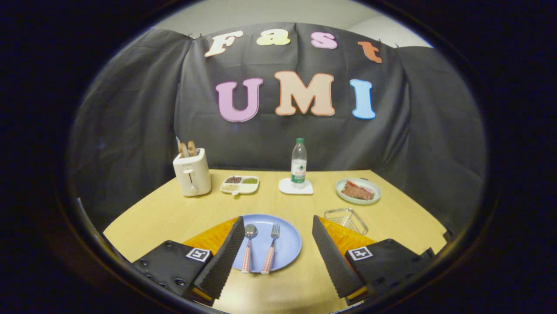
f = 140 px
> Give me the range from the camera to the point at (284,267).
Maybe 22.7 cm.
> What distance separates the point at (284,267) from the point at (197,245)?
Looks like 25.3 cm.
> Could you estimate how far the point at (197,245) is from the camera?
Somewhere near 7.3 cm.
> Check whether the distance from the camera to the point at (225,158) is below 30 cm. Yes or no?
No
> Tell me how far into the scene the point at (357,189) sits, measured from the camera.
Its depth is about 47.8 cm.
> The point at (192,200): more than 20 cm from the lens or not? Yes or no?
Yes
